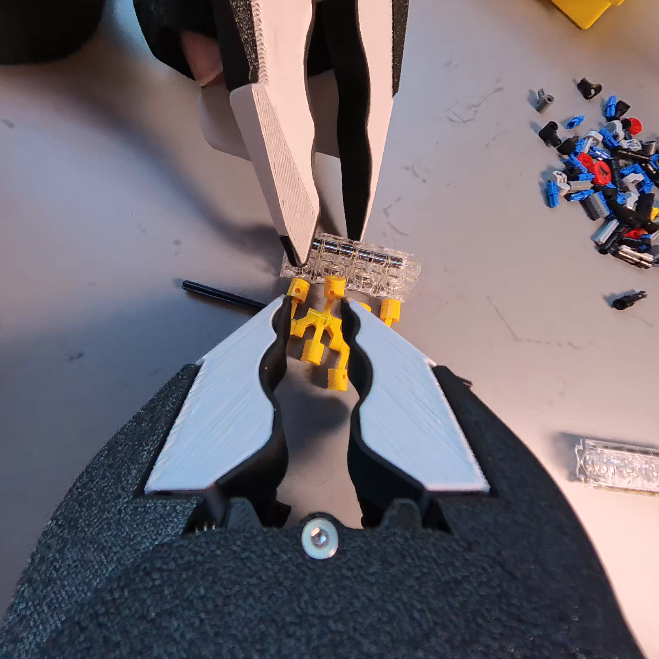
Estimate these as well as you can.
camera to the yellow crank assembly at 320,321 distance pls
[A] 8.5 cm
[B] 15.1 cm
B
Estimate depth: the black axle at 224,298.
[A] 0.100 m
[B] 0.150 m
B
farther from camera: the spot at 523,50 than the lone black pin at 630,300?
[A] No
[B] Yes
B
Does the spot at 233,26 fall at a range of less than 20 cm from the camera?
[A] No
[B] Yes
B
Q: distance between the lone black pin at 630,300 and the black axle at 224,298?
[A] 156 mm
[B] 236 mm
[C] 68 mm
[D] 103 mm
B
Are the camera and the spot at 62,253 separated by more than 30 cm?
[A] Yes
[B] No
B
